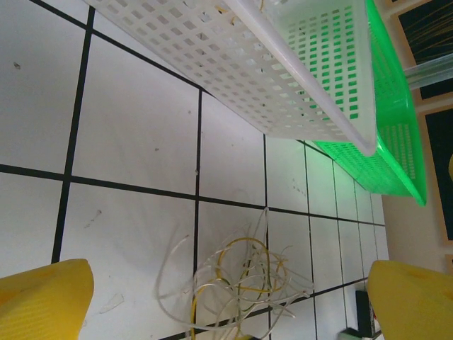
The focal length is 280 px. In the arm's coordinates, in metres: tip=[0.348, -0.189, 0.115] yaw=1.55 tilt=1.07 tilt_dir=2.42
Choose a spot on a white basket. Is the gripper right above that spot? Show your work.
White basket: at (235, 46)
Where the gripper would land: (89, 263)
Error right in the image ≈ 0.035 m
Error up in the image ≈ 0.127 m
Image right, in the arm's axes = (cos(yaw), sin(yaw)) = (cos(1.55), sin(1.55)) = (0.021, 1.000)
Image up, in the arm's axes = (-sin(yaw), cos(yaw)) = (-1.000, 0.021)
Move = error right × image right + error up × image up = 0.035 × (0.021, 1.000) + 0.127 × (-1.000, 0.021) = (-0.126, 0.038) m
Goal = tip + move = (0.348, -0.189) + (-0.126, 0.038) = (0.222, -0.151) m
Distance to move = √((-0.126)² + 0.038²) = 0.132 m
Lined up (within 0.02 m)? 0.132 ≥ 0.02, so no
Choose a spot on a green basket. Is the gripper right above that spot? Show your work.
Green basket: at (375, 173)
Where the gripper would land: (89, 263)
Error right in the image ≈ 0.411 m
Error up in the image ≈ 0.128 m
Image right, in the arm's axes = (cos(yaw), sin(yaw)) = (cos(1.55), sin(1.55)) = (0.021, 1.000)
Image up, in the arm's axes = (-sin(yaw), cos(yaw)) = (-1.000, 0.021)
Move = error right × image right + error up × image up = 0.411 × (0.021, 1.000) + 0.128 × (-1.000, 0.021) = (-0.119, 0.414) m
Goal = tip + move = (0.348, -0.189) + (-0.119, 0.414) = (0.229, 0.225) m
Distance to move = √((-0.119)² + 0.414²) = 0.431 m
Lined up (within 0.02 m)? 0.431 ≥ 0.02, so no
